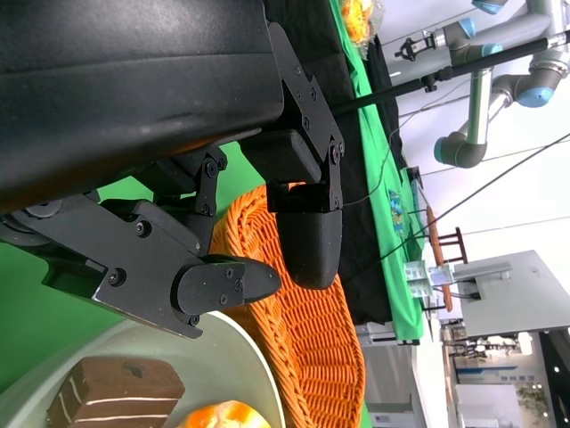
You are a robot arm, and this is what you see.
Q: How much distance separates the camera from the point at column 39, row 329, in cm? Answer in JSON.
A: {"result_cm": 20.3}
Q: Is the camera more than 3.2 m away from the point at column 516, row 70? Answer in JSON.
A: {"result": false}
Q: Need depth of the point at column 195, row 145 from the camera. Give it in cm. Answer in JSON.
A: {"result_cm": 7.4}
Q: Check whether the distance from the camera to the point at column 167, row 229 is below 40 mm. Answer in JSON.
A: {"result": false}
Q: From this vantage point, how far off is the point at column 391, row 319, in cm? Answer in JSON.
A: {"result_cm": 98.2}
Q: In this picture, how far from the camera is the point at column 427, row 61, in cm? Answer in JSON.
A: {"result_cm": 132.4}
